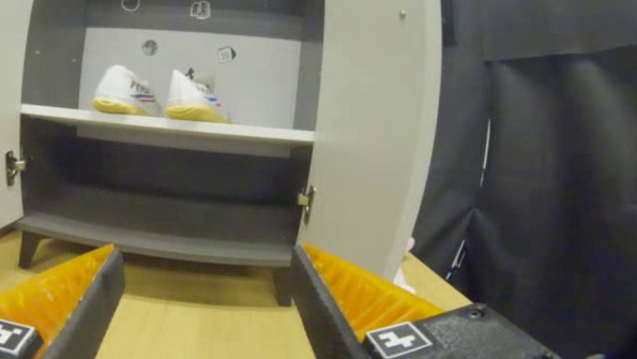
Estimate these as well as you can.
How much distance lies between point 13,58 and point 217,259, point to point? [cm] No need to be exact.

About 46 cm.

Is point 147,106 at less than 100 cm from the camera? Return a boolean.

True

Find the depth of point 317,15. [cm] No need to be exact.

About 57 cm.

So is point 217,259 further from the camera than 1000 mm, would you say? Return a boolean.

False

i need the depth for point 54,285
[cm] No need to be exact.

About 9 cm.

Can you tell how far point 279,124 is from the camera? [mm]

About 738 mm.

